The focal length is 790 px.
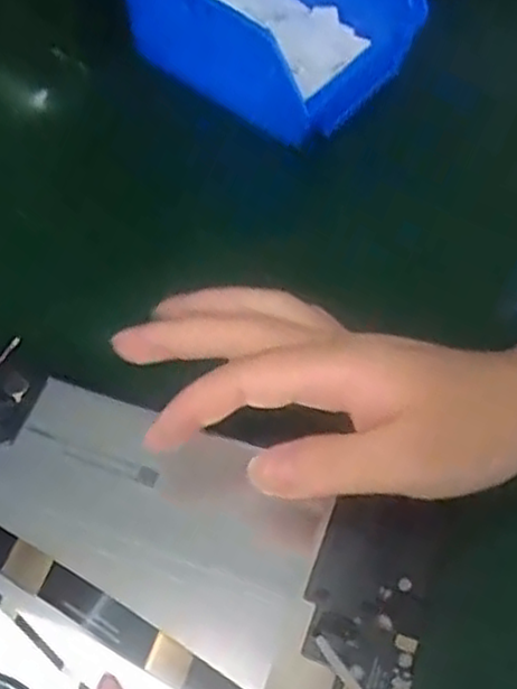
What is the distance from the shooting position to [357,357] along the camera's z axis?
0.273 m

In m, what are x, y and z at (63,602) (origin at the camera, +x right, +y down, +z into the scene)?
(-0.070, 0.092, 0.274)

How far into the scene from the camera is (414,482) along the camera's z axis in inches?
10.46

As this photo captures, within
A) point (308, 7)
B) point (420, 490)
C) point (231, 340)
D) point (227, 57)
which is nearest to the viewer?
point (420, 490)

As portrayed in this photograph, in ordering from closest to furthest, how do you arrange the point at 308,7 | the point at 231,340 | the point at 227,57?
the point at 231,340
the point at 227,57
the point at 308,7

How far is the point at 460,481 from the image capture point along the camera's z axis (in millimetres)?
269

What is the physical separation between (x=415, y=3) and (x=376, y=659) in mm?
336

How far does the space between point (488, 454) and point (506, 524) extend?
0.208ft

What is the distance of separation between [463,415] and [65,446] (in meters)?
0.158

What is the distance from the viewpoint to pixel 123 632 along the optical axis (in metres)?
0.271

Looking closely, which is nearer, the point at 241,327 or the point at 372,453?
the point at 372,453

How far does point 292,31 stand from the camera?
1.528 ft

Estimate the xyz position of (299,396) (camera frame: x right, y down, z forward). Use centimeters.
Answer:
(1.4, 1.9, 27.6)

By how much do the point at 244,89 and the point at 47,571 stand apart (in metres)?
0.263

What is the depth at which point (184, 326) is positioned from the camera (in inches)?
11.97

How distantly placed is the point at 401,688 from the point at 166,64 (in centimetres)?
34.7

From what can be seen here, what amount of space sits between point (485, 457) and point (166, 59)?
0.965 ft

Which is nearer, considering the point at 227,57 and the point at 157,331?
the point at 157,331

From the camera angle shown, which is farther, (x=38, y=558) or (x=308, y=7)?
(x=308, y=7)

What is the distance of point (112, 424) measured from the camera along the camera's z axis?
32.1 centimetres

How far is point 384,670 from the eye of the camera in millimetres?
272

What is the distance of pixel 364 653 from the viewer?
10.83 inches

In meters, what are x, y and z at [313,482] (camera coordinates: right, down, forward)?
(0.019, 0.048, 0.271)
